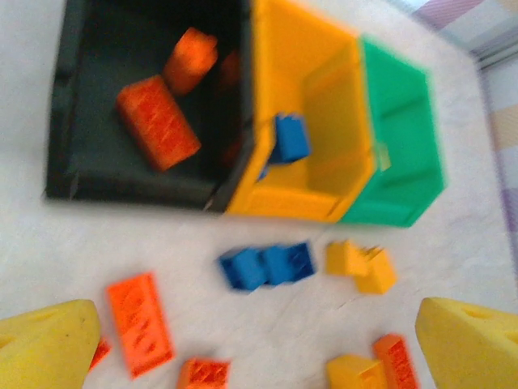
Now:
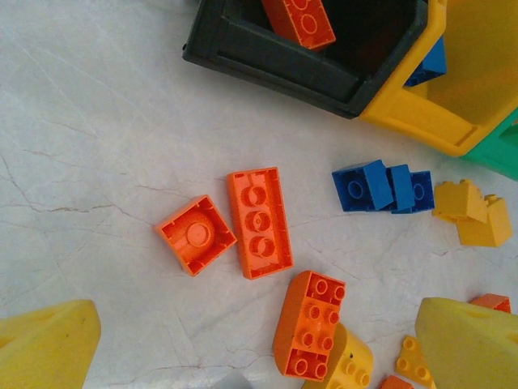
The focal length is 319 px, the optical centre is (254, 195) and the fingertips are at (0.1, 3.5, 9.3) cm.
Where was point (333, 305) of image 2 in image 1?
[217, 385]
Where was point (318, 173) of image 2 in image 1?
[202, 263]
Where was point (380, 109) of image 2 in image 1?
[242, 205]
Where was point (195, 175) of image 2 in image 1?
[74, 292]
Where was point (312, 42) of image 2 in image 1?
[175, 155]
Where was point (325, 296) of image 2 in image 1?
[208, 379]
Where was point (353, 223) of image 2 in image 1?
[242, 299]
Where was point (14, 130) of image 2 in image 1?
out of view
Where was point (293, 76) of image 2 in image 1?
[151, 194]
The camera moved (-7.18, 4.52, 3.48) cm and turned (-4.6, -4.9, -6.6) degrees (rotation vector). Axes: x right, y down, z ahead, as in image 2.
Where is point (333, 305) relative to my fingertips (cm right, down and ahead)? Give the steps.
Same point in image 1: (217, 385)
Lens distortion: small
Without the rotation = (217, 385) rotated by (4.6, 4.9, 6.6) degrees = (226, 347)
Parallax in x = 226 - 333 = -107 px
Pixels from centre = 226 - 254 = -28 px
Depth = (focal length * move right - pixels from centre * move ahead) / parallax = (319 * (-7.18) - (-28) * 3.48) / (-107) = (-2290.42 - (-97.44)) / (-107) = -2192.98 / (-107) = 20.5 cm
Right of the camera = (x - centre x) * depth / focal length = (333 - 254) * 20.5 / 319 = 5.1 cm
Down from the camera = (y - centre y) * depth / focal length = (305 - 195) * 20.5 / 319 = 7.1 cm
From the fingertips = (right, down, depth) - fingertips = (5.1, 7.1, 20.5) - (0.1, 3.5, 9.3) = (5.0, 3.6, 11.2) cm
Would closing now pinch that exact spot? no
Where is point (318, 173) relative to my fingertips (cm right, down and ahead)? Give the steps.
Same point in image 1: (202, 263)
Lens distortion: small
Without the rotation = (202, 263) rotated by (4.6, 4.9, 6.6) degrees = (224, 231)
Parallax in x = 224 - 318 = -94 px
Pixels from centre = 224 - 254 = -30 px
Depth = (focal length * move right - pixels from centre * move ahead) / parallax = (319 * (-7.18) - (-30) * 3.48) / (-94) = (-2290.42 - (-104.4)) / (-94) = -2186.02 / (-94) = 23.3 cm
Right of the camera = (x - centre x) * depth / focal length = (318 - 254) * 23.3 / 319 = 4.7 cm
Down from the camera = (y - centre y) * depth / focal length = (173 - 195) * 23.3 / 319 = -1.6 cm
From the fingertips = (right, down, depth) - fingertips = (4.7, -1.6, 23.3) - (0.1, 3.5, 9.3) = (4.6, -5.1, 14.0) cm
Would closing now pinch that exact spot? no
